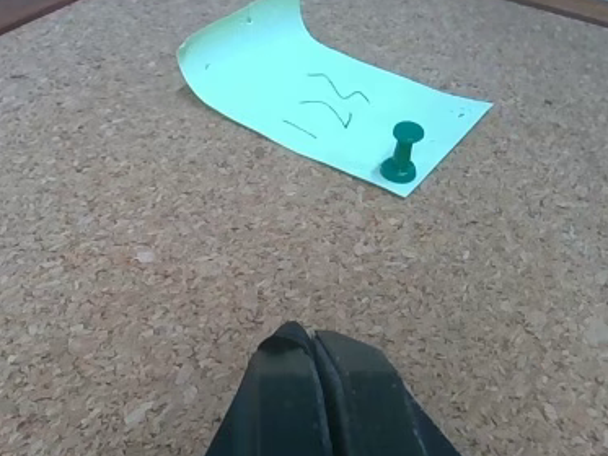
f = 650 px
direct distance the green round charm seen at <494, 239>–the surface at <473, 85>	No green round charm in this image.
